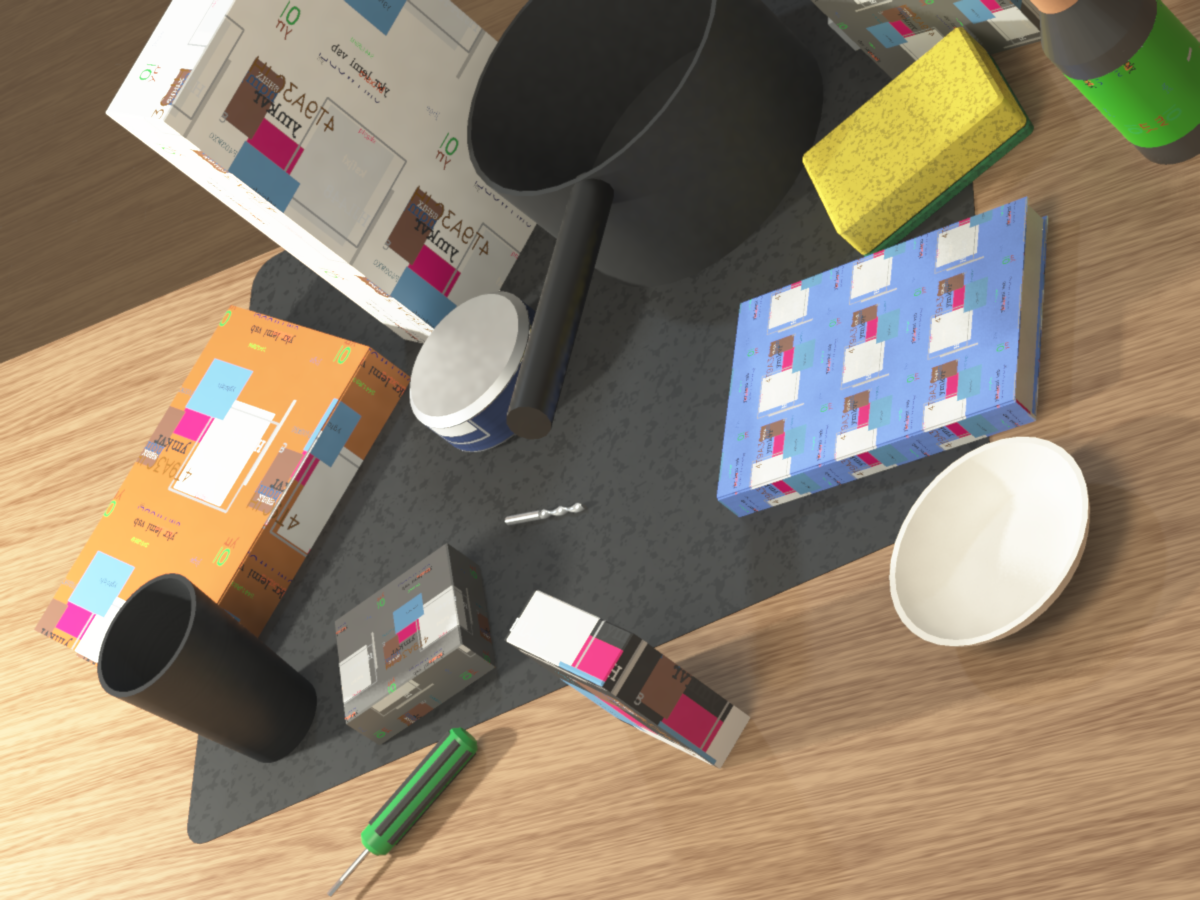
**Question:** For this image, determine the depth of the screwdriver at pixel (414, 797). Use feet. Write numbers in words.
**Answer:** Five feet

**Question:** The box at pixel (627, 678) is how far from the camera? Use feet. Write numbers in words.
**Answer:** Five feet

**Question:** Say the depth of the bowl at pixel (990, 543). Use feet. Write numbers in words.
**Answer:** Five feet

